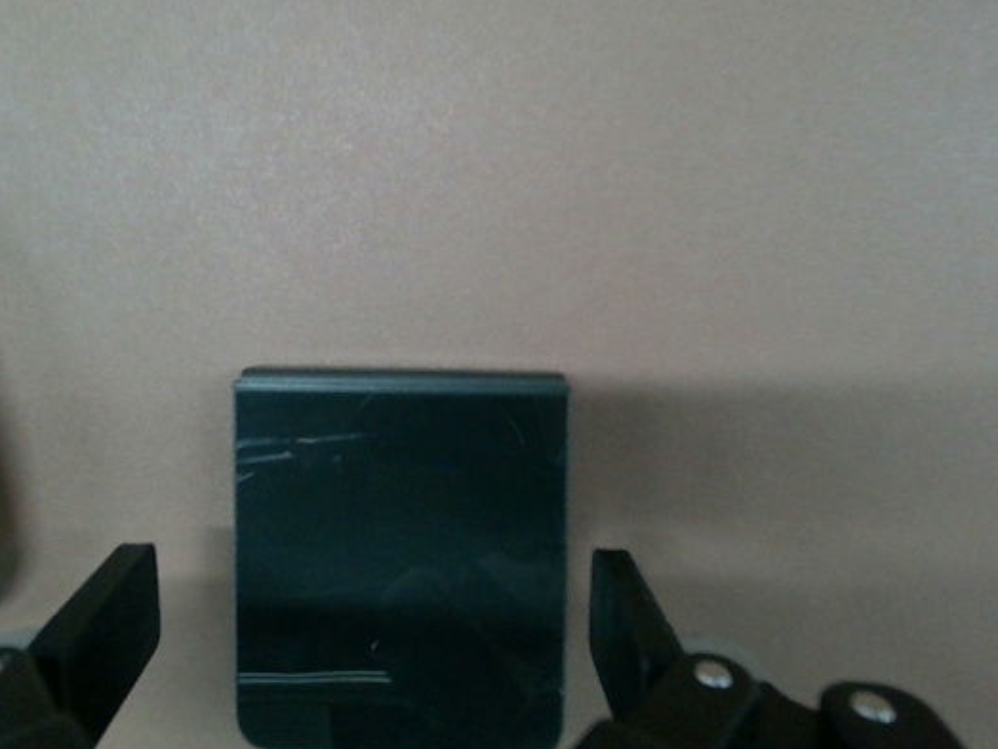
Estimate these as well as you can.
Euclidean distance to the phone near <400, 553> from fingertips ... 0.2 inches
